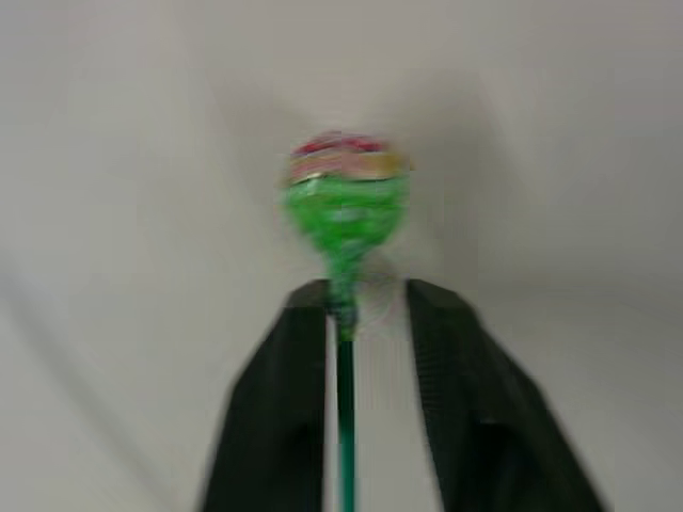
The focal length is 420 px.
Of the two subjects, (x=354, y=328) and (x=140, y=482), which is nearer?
(x=354, y=328)

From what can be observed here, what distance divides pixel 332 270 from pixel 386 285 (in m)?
0.015

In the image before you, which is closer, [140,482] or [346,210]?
[346,210]

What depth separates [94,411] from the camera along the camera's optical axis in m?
0.153

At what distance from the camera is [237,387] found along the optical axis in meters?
0.068

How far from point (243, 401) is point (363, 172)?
0.048 meters

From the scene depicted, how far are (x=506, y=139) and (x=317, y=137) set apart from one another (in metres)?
0.044

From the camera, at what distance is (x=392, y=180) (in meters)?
0.086

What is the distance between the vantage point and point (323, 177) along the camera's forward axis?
8.4cm

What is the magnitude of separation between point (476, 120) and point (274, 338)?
0.223ft

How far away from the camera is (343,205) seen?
0.084 m

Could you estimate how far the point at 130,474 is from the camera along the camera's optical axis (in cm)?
15.5

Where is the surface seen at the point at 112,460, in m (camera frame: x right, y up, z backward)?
(-0.086, -0.077, -0.156)

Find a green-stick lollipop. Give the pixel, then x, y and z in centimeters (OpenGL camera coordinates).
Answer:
(344, 208), at (0.1, 1.0, -8.4)

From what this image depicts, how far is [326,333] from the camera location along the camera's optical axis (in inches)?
2.87

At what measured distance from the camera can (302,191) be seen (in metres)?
0.086

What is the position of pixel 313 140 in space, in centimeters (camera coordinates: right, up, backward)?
(-0.6, 2.5, -9.0)
